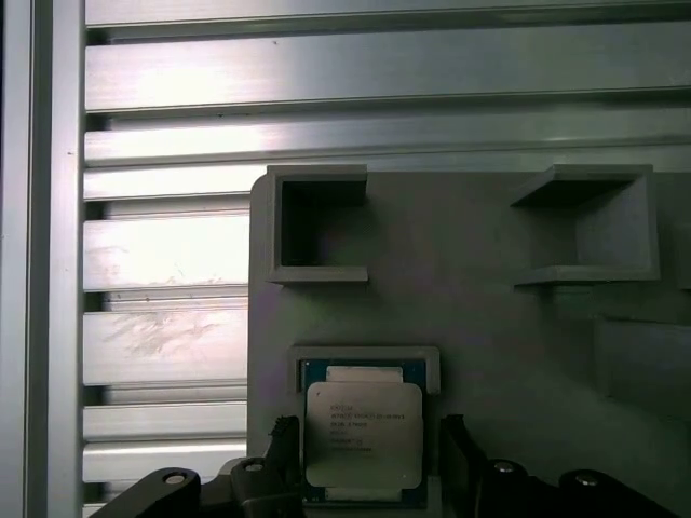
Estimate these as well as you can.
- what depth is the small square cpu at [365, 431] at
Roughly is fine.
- 6 inches
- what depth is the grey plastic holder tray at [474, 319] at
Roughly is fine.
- 7 inches
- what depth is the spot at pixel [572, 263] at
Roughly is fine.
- 7 inches
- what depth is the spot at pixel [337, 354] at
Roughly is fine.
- 6 inches
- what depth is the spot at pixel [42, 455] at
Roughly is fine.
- 7 inches
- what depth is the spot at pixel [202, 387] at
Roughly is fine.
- 7 inches
